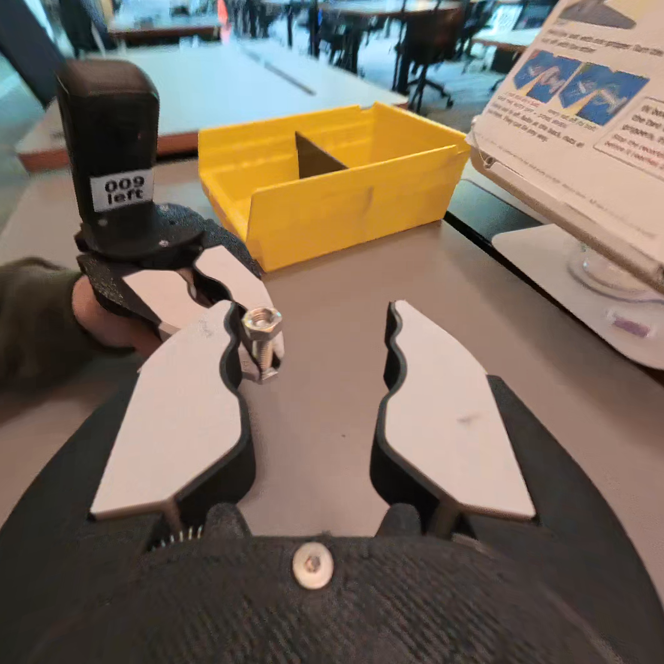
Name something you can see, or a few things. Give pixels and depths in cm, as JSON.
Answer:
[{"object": "bolt", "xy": [261, 351], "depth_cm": 16.9}, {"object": "tilted stand", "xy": [614, 91], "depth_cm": 27.5}, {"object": "yellow bin", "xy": [328, 180], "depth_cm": 34.1}]

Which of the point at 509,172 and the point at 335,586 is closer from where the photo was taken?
the point at 335,586

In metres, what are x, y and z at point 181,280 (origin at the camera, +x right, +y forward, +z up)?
(-0.086, 0.193, 0.031)

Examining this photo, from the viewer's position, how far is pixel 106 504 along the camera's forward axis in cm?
6.0

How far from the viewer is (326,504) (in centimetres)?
22.6

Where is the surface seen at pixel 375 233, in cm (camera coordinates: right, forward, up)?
(5.4, 43.6, 12.6)

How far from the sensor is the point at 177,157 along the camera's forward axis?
0.64m

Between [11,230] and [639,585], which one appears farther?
[11,230]

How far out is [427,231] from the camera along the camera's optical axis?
463 millimetres

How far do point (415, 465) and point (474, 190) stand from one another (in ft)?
1.90

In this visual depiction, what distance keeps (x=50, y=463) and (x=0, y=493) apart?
24.3 cm

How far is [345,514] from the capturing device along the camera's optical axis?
22.2 centimetres

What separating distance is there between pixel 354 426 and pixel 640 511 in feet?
0.60

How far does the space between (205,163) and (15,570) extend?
1.652 ft

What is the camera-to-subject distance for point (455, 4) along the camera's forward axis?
2715 millimetres

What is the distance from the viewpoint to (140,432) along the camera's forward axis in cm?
7.3

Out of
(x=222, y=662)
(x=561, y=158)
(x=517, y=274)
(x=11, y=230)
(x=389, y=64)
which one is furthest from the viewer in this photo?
(x=389, y=64)

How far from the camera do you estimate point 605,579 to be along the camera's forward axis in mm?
56
